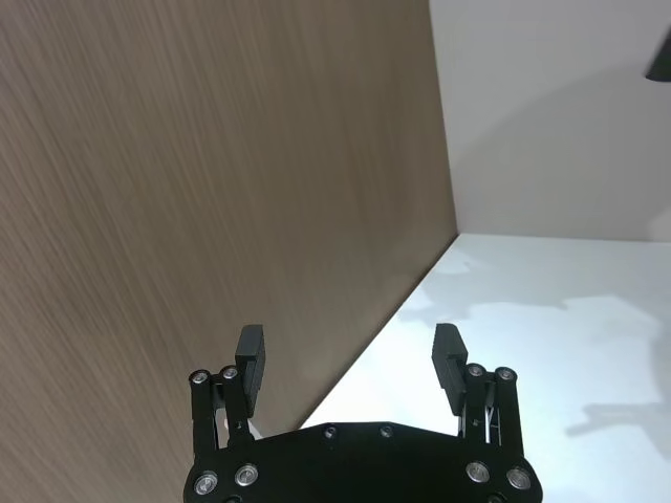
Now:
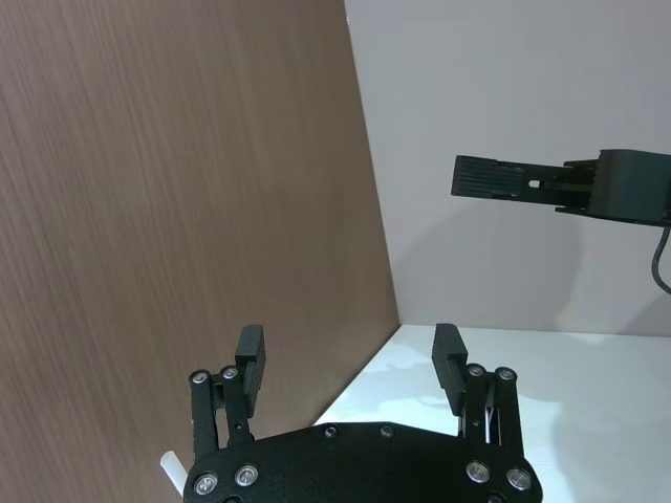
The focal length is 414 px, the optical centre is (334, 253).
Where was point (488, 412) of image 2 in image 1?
on the gripper
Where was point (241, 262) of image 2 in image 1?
[291, 164]
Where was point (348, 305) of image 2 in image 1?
[406, 212]
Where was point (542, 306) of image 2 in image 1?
[632, 211]
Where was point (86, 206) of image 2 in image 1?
[98, 93]
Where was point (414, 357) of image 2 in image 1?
[477, 269]
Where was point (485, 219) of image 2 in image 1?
[574, 107]
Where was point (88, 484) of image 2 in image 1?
[145, 414]
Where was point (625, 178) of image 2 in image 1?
out of view
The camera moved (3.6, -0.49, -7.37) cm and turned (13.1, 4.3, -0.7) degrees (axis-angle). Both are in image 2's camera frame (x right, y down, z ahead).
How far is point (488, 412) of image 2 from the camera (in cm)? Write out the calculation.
Match in image 1: it moves with the camera, so can't triangulate
Depth by eye ≈ 15.0 cm
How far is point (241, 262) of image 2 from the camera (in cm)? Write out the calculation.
Match in image 1: (291, 164)
Lens distortion: small
With the camera's turn undone = (291, 164) rotated by (-13.1, -4.3, 0.7) degrees = (261, 259)
Disparity in x = 261 − 241 = 20 px
Pixels from centre = 261 − 334 = -73 px
Depth = (focal length × move right − pixels from centre × move ahead) ÷ disparity = (414 × 3.6 − (-73) × (-7.37)) ÷ 20 = (1490.4 − 538.01) ÷ 20 = 952.39 ÷ 20 = 47.6 cm
